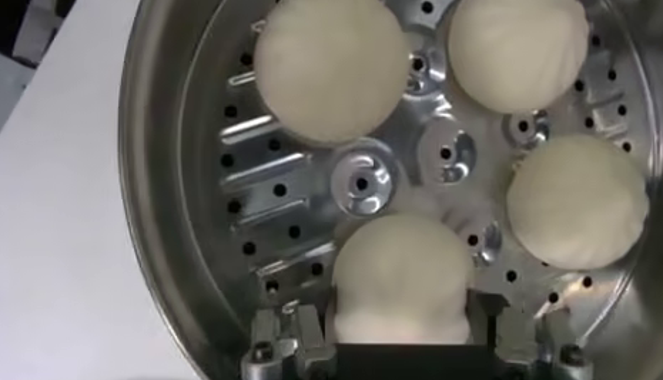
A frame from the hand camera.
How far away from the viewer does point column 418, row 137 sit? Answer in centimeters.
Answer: 25.5 cm.
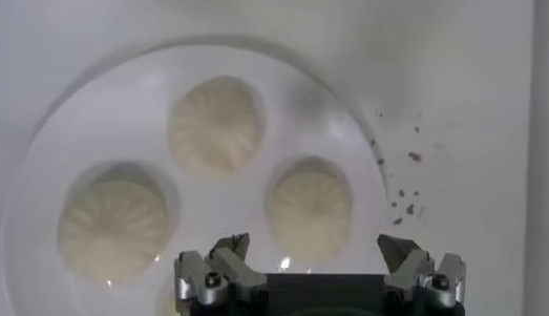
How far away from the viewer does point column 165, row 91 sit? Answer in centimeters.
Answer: 30.5 cm.
